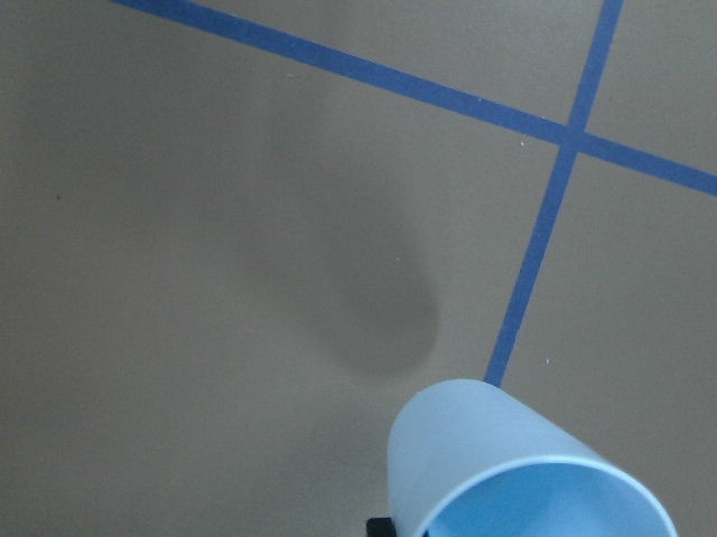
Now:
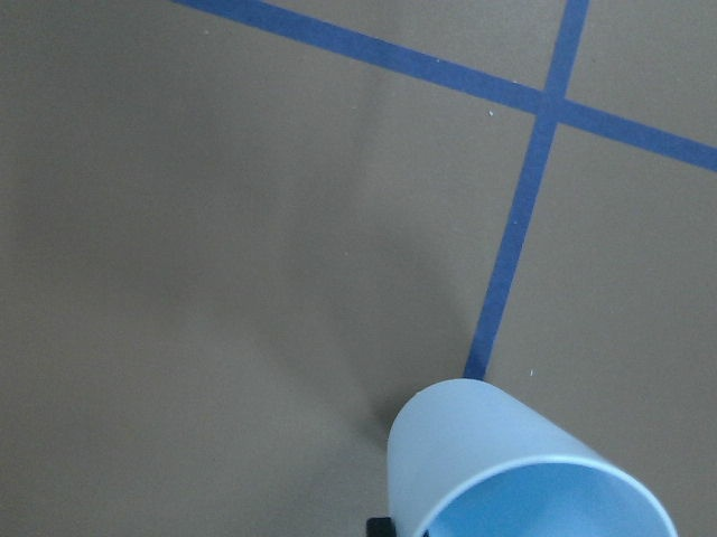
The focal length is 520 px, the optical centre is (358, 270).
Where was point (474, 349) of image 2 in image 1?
[499, 340]
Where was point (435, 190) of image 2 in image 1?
[472, 207]
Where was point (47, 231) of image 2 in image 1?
[156, 235]
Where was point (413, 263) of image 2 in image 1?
[452, 268]
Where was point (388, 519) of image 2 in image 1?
on the gripper
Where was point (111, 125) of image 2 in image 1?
[210, 150]
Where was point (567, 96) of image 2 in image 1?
[587, 130]
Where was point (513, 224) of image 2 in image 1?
[537, 236]
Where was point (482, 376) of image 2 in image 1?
[505, 365]
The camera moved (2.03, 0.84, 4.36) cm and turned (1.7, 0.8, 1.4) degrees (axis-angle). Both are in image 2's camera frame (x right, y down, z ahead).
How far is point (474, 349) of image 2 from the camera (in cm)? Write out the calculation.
In image 1: (499, 340)
Lens distortion: small
With the camera's turn undone = (499, 340) rotated by (-1.7, -0.8, -1.4) degrees = (494, 352)
Shift in x = 494 - 474 = 20 px
Pixels from centre = 494 - 358 = 136 px
Depth = (focal length · move right - pixels from centre · move ahead) / shift = (520 · 2.03 - 136 · 4.36) / 20 = (1055.6 - 592.96) / 20 = 462.64 / 20 = 23.1 cm
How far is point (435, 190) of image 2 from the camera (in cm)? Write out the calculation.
In image 1: (472, 207)
Lens distortion: small
With the camera's turn undone = (472, 207) rotated by (-1.7, -0.8, -1.4) degrees = (463, 220)
Shift in y = 220 - 190 = 30 px
Pixels from centre = 220 - 270 = -50 px
Depth = (focal length · move down - pixels from centre · move ahead) / shift = (520 · 0.84 - (-50) · 4.36) / 30 = (436.8 - (-218)) / 30 = 654.8 / 30 = 21.8 cm
